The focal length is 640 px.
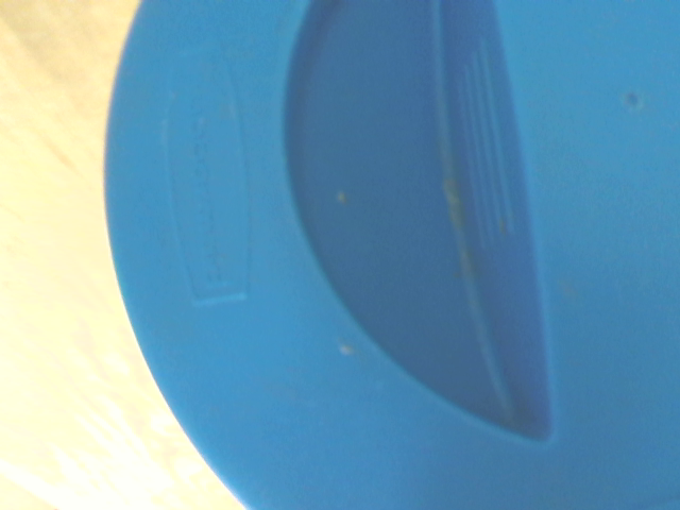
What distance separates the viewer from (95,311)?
1.278 feet

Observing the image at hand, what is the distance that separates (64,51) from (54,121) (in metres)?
0.04

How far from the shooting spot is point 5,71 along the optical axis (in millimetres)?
290

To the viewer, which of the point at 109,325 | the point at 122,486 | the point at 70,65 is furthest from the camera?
the point at 122,486

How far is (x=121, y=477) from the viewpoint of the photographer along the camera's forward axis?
19.55 inches

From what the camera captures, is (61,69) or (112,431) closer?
(61,69)

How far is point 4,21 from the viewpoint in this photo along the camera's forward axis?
27.7 centimetres

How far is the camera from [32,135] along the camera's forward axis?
311 millimetres

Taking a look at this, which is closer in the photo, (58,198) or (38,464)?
(58,198)

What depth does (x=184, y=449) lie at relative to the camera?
497 mm

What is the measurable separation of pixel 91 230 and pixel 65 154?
0.05m

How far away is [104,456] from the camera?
477 millimetres

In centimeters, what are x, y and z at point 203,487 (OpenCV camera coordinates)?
(-11.3, 19.5, 53.1)

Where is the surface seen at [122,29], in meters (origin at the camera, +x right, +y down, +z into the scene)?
(-0.098, -0.098, 0.290)

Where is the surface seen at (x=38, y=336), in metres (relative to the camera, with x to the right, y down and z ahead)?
(-0.182, 0.052, 0.391)

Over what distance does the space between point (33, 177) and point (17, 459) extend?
0.777 feet

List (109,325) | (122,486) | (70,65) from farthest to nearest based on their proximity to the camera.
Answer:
(122,486) → (109,325) → (70,65)

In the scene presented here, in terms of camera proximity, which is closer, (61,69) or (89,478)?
(61,69)

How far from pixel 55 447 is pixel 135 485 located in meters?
0.08

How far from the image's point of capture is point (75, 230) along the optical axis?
35.0cm

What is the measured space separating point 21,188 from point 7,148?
0.02m

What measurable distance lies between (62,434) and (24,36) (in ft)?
0.93

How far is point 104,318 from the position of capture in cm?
39.4
